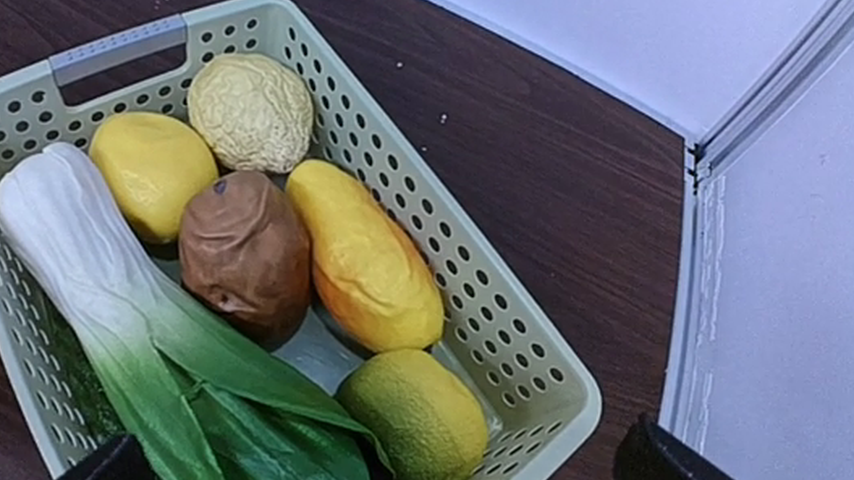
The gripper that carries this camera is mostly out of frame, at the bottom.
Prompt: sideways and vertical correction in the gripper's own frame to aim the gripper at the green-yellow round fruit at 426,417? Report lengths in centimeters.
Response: To center the green-yellow round fruit at 426,417 on the tool axis, the gripper moves 1.7cm to the right and 8.7cm down.

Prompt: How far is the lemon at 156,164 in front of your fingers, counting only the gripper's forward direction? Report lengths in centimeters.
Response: Approx. 18.1cm.

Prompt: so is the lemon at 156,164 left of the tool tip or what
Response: Yes.

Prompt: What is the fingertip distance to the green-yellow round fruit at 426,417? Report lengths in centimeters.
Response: The fingertips are 12.5cm from the green-yellow round fruit at 426,417.

